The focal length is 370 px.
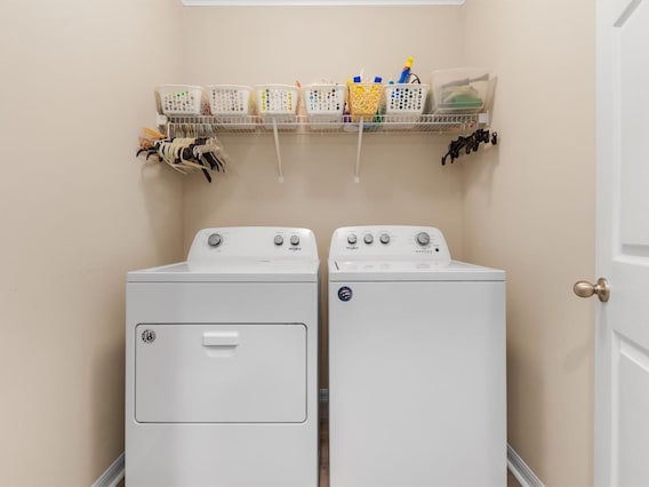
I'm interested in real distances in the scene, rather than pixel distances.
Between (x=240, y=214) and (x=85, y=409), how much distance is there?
120 centimetres

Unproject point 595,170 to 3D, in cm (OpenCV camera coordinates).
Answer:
(74, -20, 100)

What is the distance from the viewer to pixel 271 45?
2.16 m

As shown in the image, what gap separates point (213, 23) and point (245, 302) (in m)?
1.77

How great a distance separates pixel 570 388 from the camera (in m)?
1.18

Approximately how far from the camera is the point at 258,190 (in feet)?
7.16

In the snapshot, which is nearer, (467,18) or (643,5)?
(643,5)

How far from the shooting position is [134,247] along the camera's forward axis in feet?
5.49

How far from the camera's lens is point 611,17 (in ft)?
2.90

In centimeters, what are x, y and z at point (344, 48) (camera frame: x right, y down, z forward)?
(12, -114, 215)

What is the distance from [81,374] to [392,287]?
1.14 metres

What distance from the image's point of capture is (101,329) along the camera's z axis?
1.44m

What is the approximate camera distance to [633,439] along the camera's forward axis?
82 cm

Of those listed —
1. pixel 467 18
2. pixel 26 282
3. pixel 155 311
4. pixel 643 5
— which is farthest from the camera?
pixel 467 18

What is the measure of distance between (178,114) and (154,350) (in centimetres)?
113

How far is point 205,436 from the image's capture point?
1298 millimetres

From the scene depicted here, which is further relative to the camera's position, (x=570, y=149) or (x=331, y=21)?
(x=331, y=21)

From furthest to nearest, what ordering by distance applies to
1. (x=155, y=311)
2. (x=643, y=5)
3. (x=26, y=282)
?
(x=155, y=311) → (x=26, y=282) → (x=643, y=5)

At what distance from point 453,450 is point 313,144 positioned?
1655 mm

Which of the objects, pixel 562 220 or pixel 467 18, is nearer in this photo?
pixel 562 220

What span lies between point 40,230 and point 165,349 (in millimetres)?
538

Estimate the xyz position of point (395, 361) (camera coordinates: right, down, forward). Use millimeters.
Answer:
(252, 416, 1300)

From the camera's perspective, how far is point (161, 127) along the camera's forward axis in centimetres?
188
